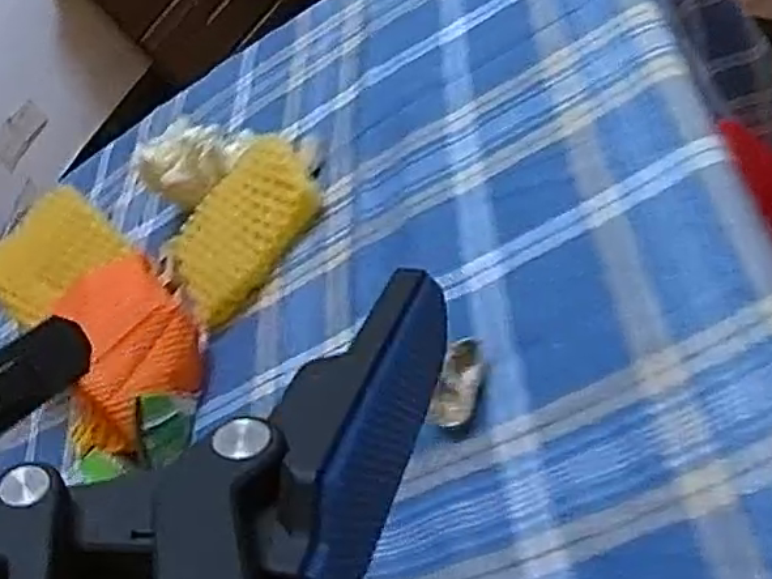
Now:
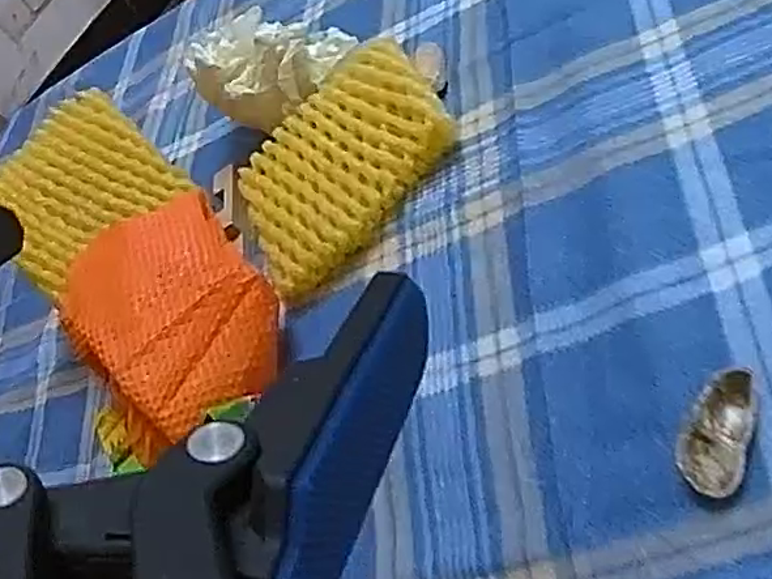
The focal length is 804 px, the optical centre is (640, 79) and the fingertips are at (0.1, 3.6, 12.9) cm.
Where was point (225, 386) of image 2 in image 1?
[155, 383]
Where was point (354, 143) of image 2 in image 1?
[251, 211]
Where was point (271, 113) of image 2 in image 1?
[196, 194]
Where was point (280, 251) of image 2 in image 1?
[200, 292]
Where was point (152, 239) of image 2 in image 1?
[104, 289]
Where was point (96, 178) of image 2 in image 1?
[70, 252]
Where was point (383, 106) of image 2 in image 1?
[271, 183]
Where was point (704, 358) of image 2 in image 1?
[459, 337]
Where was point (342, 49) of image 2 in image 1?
[246, 143]
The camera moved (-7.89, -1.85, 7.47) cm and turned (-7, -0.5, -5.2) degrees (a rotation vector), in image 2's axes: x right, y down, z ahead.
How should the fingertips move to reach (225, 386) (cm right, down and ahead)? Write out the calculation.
In image 1: (155, 383)
Lens distortion: too large to triangulate
Depth by eye: about 19.8 cm
Right of the camera: about -12.0 cm
Down from the camera: about 8.9 cm
Offset = (right, down, depth) - fingertips = (-12.0, 8.9, 19.8) - (0.1, 3.6, 12.9) = (-12.1, 5.3, 6.9) cm
Would the fingertips close on that exact spot? no
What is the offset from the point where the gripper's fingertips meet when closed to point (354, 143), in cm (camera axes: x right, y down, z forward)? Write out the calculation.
In image 1: (251, 211)
Lens distortion: too large to triangulate
Depth by eye: about 25.6 cm
Right of the camera: about -9.6 cm
Down from the camera: about 2.1 cm
Offset = (right, down, depth) - fingertips = (-9.6, 2.1, 25.6) - (0.1, 3.6, 12.9) = (-9.7, -1.5, 12.7) cm
Would the fingertips close on that exact spot? no
